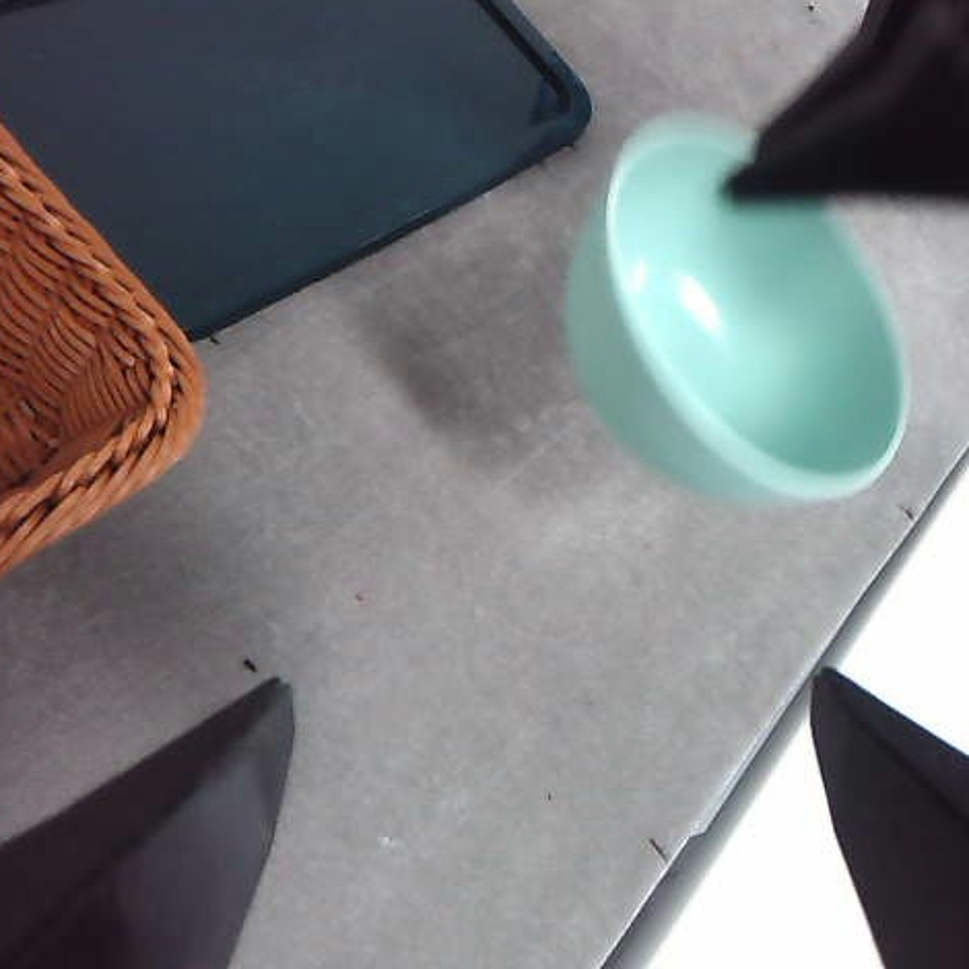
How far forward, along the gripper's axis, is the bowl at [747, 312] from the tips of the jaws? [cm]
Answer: Approximately 24.7 cm.
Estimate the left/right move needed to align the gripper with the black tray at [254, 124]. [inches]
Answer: 5.0 in left to line up with the black tray at [254, 124].
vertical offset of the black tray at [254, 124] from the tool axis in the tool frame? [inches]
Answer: The TCP, moving up or down in gripper coordinates to center on the black tray at [254, 124], needs to go 2.8 in up.
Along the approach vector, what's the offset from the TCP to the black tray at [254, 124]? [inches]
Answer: Around 12.2 in to go.
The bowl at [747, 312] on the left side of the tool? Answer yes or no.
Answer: no
